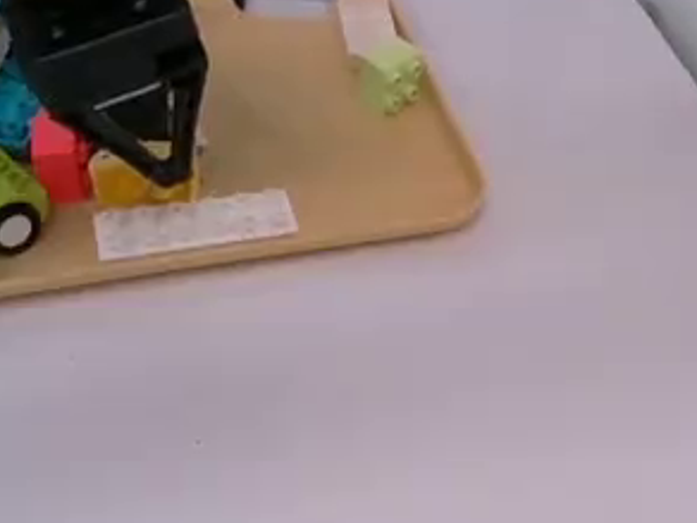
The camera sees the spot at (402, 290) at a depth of 18.5 inches.
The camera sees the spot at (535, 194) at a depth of 20.7 inches.
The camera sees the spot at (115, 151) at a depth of 16.7 inches.
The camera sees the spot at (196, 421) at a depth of 16.2 inches.
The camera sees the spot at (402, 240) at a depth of 19.5 inches.
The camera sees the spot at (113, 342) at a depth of 17.4 inches.
